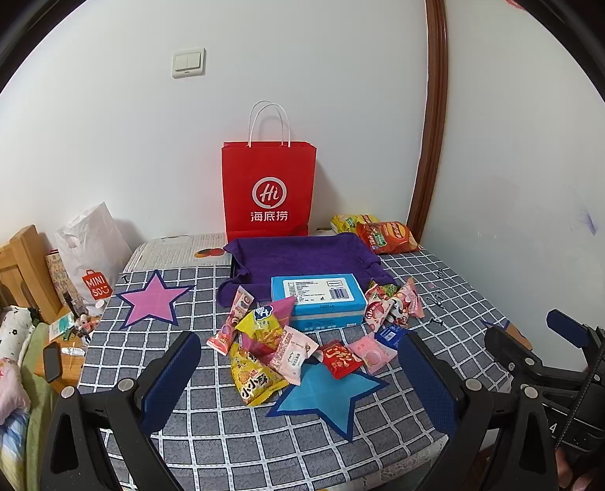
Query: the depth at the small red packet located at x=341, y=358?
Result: The small red packet located at x=341, y=358 sits about 31.7 cm away.
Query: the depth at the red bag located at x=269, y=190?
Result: The red bag located at x=269, y=190 sits about 58.0 cm away.
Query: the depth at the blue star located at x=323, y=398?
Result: The blue star located at x=323, y=398 sits about 27.2 cm away.
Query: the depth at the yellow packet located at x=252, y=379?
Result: The yellow packet located at x=252, y=379 sits about 25.9 cm away.
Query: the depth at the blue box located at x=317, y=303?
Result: The blue box located at x=317, y=303 sits about 37.4 cm away.
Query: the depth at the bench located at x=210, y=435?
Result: The bench located at x=210, y=435 sits about 20.3 cm away.
